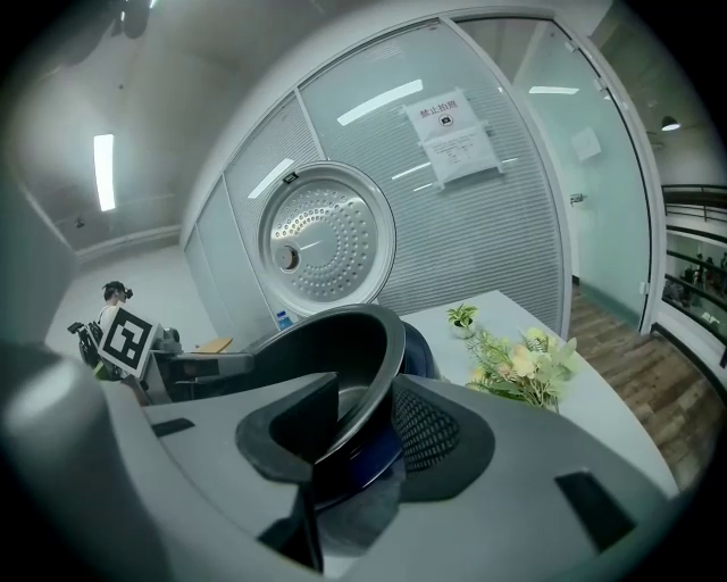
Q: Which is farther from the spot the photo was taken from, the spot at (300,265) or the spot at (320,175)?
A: The spot at (300,265)
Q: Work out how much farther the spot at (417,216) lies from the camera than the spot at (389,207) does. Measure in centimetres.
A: Roughly 59.7 cm
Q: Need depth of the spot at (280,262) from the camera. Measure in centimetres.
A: Roughly 30.1 cm
